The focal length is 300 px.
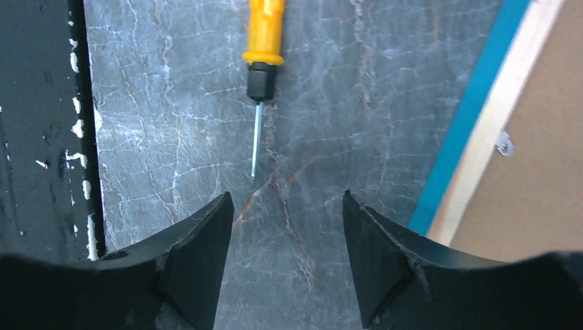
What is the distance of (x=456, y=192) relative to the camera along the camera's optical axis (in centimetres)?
15.4

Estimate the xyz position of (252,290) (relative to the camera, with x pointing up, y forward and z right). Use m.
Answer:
(-0.078, 0.187, -0.024)

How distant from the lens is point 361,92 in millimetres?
157

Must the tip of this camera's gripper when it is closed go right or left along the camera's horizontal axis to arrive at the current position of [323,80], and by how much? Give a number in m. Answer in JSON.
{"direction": "right", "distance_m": 0.019}

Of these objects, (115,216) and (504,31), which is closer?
(504,31)

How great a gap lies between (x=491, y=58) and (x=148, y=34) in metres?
0.170

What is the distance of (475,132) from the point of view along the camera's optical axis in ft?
0.483

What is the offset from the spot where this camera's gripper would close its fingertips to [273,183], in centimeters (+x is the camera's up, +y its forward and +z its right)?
(0.7, 1.9, -0.7)

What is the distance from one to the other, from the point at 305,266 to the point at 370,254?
9.4cm

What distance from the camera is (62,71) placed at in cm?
14.6

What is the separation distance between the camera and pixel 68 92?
149 mm

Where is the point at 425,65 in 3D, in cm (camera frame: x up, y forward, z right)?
(5.3, 15.5, 7.1)

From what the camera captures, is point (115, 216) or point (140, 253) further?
point (115, 216)

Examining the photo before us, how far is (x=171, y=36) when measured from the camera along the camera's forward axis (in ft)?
0.476

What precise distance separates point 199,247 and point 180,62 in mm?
98

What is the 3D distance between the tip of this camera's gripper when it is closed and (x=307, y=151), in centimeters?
3.1

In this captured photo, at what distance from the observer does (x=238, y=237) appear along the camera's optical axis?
17.6 cm

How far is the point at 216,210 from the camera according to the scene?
11.7cm

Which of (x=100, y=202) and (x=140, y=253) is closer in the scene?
(x=140, y=253)

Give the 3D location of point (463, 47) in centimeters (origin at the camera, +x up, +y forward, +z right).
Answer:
(6.2, 15.3, 9.0)

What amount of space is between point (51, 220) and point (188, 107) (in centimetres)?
10.3

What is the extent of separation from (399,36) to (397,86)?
0.082 feet

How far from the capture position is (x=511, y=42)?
0.453ft

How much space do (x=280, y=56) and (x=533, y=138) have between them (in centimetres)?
14.3

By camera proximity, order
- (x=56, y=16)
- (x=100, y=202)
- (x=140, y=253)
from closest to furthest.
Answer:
(x=140, y=253) → (x=56, y=16) → (x=100, y=202)

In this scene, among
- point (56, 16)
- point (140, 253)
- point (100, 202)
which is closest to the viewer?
point (140, 253)

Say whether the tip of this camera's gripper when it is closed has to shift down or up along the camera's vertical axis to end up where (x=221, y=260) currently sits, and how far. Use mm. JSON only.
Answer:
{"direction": "down", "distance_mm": 23}
